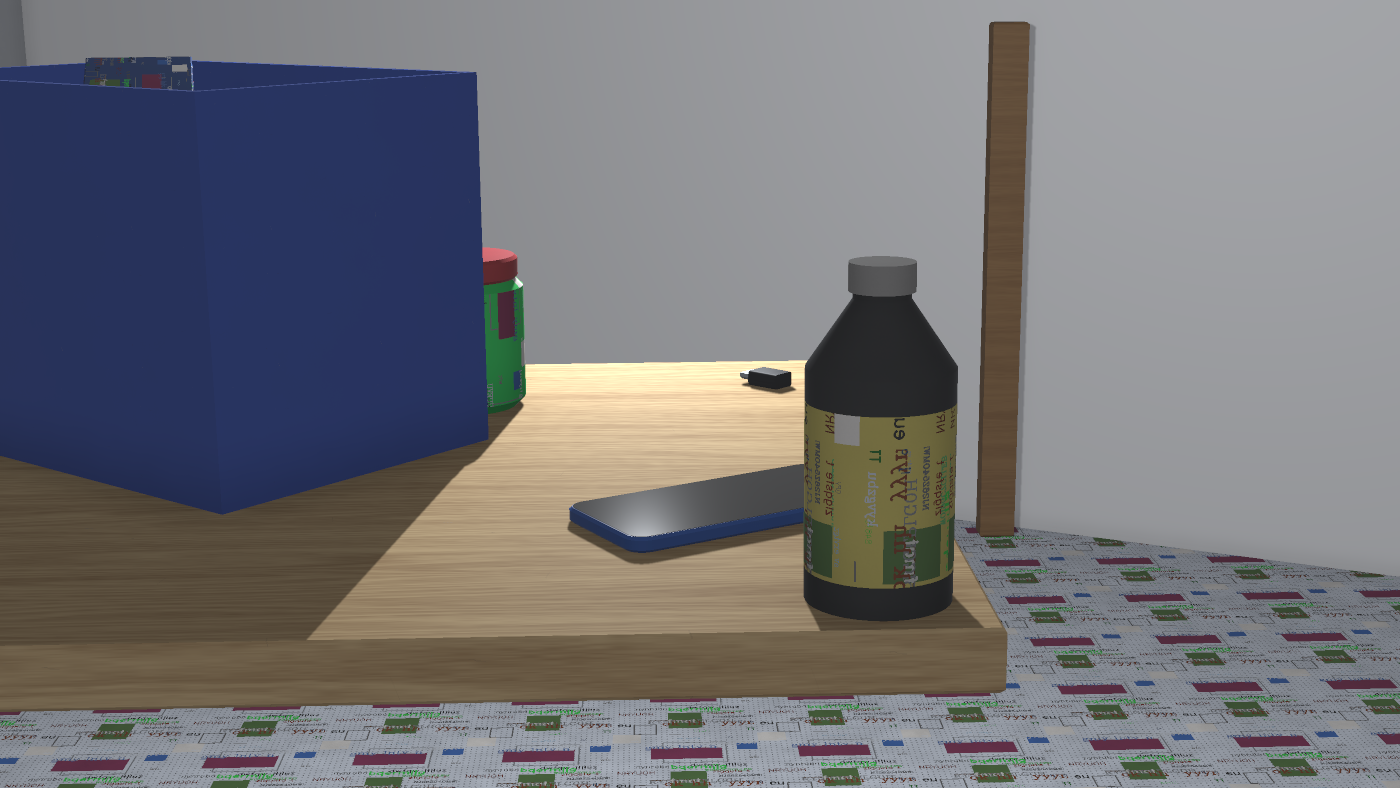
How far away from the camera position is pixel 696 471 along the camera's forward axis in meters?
1.073

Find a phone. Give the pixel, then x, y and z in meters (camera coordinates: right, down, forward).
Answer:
[696, 510], at (-0.002, 0.060, 0.968)

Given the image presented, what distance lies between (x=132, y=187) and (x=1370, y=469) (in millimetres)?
3076

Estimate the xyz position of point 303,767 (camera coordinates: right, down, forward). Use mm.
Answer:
(-588, 554, 2808)

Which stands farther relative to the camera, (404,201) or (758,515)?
(404,201)

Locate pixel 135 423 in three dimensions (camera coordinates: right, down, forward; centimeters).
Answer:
(-30.6, 1.6, 102.9)

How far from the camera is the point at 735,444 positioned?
3.716 ft

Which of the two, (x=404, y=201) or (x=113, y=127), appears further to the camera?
(x=404, y=201)

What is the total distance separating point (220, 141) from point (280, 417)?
0.500 feet

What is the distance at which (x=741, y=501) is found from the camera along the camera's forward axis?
38.71 inches

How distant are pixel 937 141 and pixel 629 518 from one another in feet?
9.928

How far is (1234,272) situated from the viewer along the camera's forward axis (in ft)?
12.010

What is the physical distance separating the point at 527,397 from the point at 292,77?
0.255 m

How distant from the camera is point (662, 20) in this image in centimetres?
410.5

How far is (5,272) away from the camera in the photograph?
1.080 m

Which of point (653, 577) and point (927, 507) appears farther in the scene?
point (653, 577)

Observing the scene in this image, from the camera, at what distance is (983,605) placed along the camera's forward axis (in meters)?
0.847

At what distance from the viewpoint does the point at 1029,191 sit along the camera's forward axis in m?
3.812
